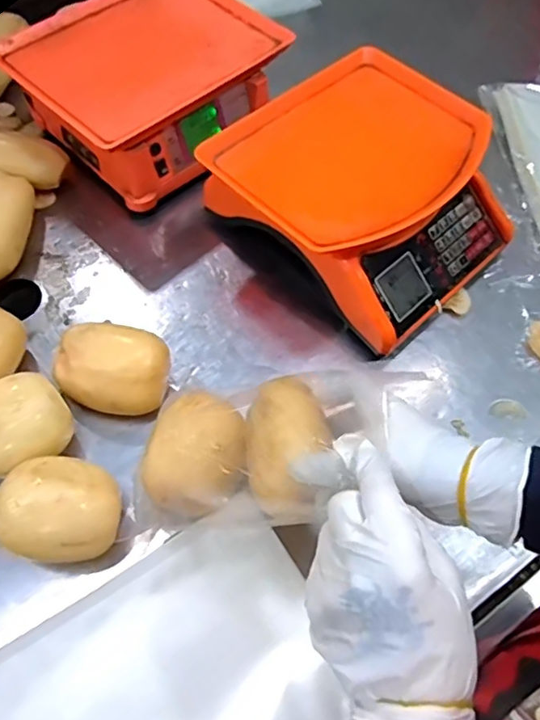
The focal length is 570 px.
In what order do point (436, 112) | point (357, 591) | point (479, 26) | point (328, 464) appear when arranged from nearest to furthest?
point (357, 591) → point (328, 464) → point (436, 112) → point (479, 26)

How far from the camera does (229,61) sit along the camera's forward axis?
67.7 centimetres

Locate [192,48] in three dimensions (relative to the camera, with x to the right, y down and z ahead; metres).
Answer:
(-0.095, -0.384, 0.694)

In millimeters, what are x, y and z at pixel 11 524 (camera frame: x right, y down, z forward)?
(-207, 131, 456)

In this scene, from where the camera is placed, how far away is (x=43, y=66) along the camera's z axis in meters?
0.641

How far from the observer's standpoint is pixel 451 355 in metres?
0.630

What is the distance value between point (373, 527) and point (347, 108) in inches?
19.83

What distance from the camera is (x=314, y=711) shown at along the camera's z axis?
0.451 meters

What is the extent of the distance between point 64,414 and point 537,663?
1.366ft

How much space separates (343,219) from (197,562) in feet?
1.152

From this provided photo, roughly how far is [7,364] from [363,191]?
1.308 ft

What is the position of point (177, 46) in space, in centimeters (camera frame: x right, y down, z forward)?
(-11.4, -38.5, 69.3)

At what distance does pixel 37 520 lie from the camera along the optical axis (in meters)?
0.457

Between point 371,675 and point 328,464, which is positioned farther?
point 328,464

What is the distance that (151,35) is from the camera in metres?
0.697

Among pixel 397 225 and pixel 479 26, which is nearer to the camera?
pixel 397 225

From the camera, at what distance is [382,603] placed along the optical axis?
0.294 metres

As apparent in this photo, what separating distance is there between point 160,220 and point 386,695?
0.581 metres

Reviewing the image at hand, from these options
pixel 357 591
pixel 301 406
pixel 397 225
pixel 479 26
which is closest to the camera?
pixel 357 591

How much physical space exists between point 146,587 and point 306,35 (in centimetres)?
85.5

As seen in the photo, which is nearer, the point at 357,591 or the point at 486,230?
the point at 357,591

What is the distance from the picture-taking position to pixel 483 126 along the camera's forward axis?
0.635 m

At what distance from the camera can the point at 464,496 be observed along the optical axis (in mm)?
336
